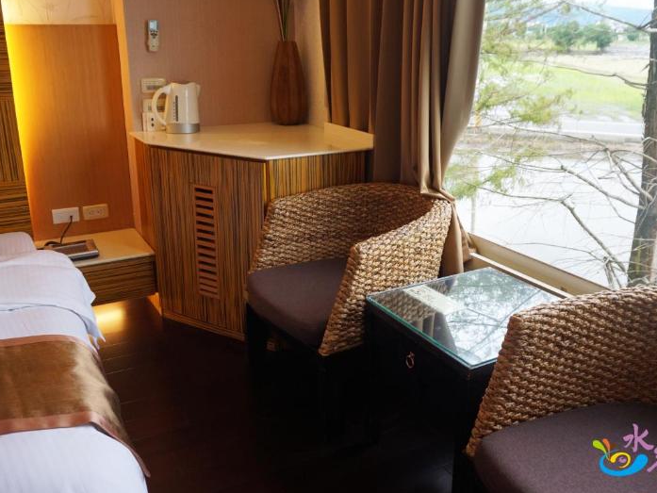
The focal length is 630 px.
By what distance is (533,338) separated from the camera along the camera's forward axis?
140cm

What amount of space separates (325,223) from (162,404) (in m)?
0.88

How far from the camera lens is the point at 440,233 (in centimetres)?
210

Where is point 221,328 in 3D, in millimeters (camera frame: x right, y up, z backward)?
(-466, -358, -2785)

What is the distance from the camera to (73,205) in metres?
3.16

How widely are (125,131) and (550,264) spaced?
2164 millimetres

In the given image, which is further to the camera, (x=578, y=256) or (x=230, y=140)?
(x=230, y=140)

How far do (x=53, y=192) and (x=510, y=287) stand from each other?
2.25 m

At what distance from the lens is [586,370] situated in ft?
4.82

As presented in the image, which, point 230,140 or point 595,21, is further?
point 230,140

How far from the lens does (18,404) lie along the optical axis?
1.36m

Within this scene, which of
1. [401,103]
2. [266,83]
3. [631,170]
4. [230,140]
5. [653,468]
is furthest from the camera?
[266,83]

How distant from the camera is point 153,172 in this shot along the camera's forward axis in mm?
2757

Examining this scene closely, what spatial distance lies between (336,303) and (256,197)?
0.69 meters

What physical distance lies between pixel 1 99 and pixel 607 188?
2400mm

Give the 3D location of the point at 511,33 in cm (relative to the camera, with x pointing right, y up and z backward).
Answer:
(62, 73, -210)

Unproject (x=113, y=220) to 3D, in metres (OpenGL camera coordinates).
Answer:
(-1.11, 0.14, -3.27)

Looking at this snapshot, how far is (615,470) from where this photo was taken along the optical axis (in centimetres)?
128

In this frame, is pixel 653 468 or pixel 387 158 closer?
pixel 653 468

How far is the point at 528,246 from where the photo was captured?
2.19 metres

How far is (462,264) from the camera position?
2.26 m

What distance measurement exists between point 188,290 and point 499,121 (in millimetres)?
1537

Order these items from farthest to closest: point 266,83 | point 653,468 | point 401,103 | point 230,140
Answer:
1. point 266,83
2. point 230,140
3. point 401,103
4. point 653,468
